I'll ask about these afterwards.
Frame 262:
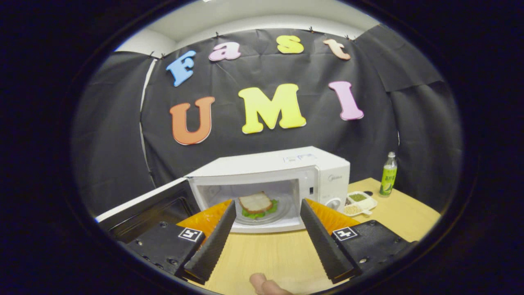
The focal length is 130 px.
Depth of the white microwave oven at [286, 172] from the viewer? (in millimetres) 299 mm
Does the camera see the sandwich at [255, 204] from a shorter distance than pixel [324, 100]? yes
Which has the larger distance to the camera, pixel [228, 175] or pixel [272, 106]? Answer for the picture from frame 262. pixel [272, 106]
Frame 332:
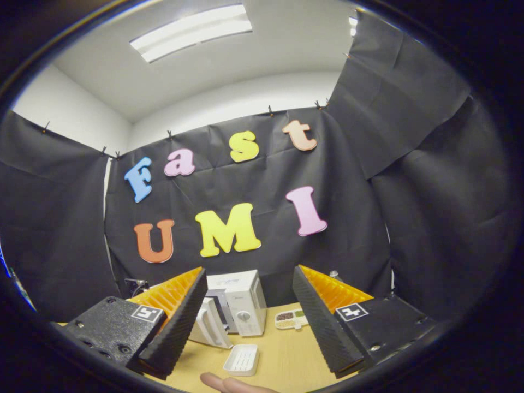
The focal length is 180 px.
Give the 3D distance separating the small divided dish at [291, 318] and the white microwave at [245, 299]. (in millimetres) 272 mm
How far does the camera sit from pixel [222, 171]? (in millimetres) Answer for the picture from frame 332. 1100 mm
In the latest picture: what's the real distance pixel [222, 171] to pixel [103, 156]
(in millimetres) 1013 mm
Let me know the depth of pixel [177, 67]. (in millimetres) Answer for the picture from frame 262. 569 mm
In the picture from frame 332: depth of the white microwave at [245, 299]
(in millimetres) 464 mm
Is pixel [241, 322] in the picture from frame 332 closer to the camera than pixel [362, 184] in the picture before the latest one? yes
